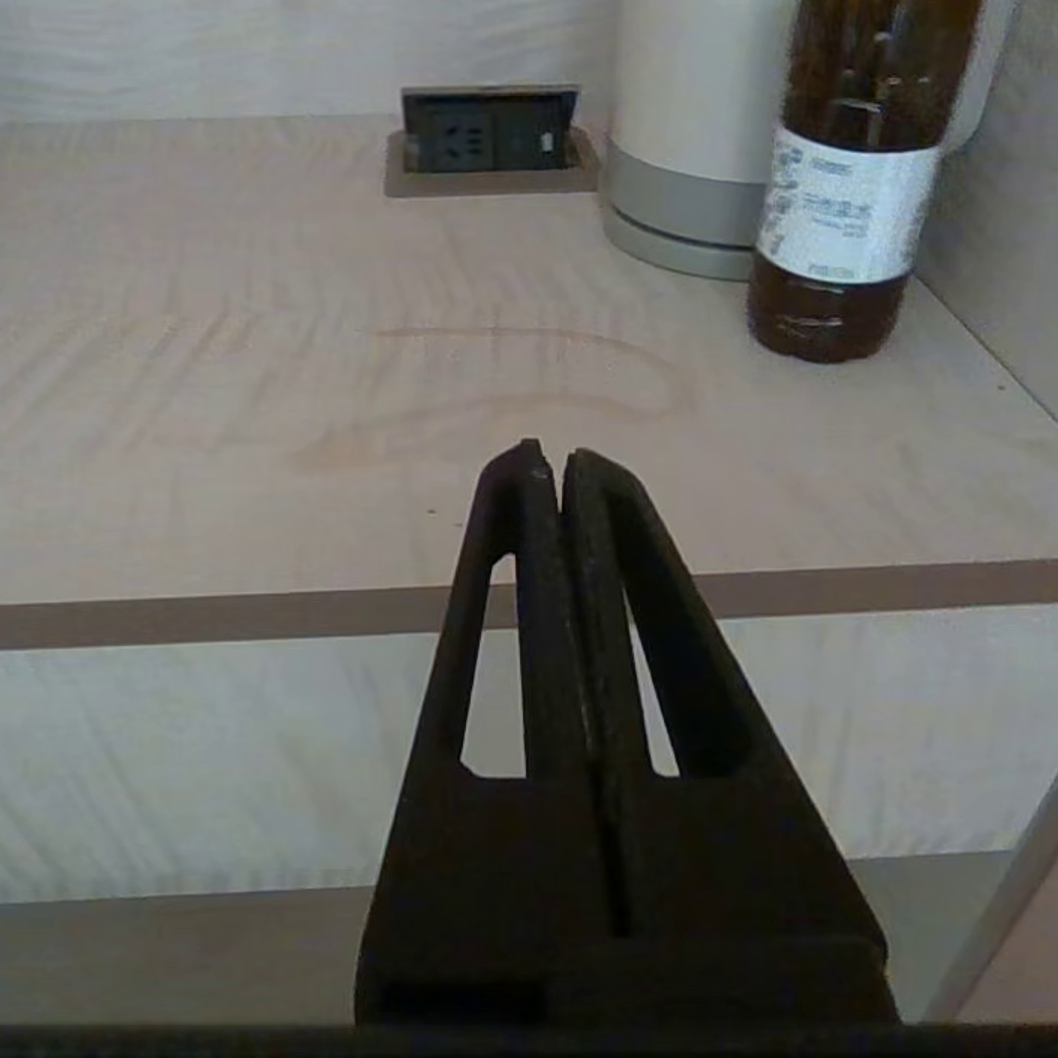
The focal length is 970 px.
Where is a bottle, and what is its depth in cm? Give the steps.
Location: (881, 33)
Edges: (774, 142), (934, 178)
Apparent size = sqrt((934 - 774)^2 + (178 - 142)^2) = 164 px
True size: about 5.9 cm
Distance from the camera = focal length * true size / apparent size = 970 * 5.9 / 164 = 34.9 cm
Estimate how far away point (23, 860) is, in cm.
36.3
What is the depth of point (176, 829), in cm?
35.7
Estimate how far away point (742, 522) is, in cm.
32.3
